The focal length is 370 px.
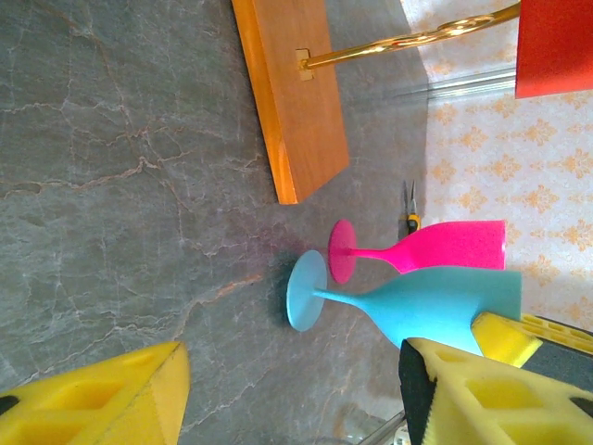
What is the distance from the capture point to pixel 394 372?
24.37 inches

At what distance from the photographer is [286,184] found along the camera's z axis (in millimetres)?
300

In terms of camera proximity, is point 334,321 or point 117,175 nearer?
point 117,175

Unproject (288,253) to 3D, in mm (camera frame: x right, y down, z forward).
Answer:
(-3, 27, 330)

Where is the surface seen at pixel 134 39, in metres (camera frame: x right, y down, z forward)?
(-0.085, -0.100, 0.196)

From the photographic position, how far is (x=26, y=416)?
2.38 inches

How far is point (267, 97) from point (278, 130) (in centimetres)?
2.5

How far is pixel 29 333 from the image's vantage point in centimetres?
15.5

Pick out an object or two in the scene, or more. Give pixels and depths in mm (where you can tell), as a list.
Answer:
- table (111,185): 186 mm
- pink glass (445,245)

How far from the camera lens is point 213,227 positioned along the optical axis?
24.9 cm

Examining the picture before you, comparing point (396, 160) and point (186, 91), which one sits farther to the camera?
point (396, 160)

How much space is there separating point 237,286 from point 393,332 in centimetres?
11.9

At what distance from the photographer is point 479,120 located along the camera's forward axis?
2.669 ft

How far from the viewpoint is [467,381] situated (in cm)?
6.8

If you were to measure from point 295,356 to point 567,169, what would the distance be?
0.69m

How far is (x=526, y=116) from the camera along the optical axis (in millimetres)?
765

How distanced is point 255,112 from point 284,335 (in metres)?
0.19

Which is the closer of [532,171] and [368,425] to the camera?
[368,425]
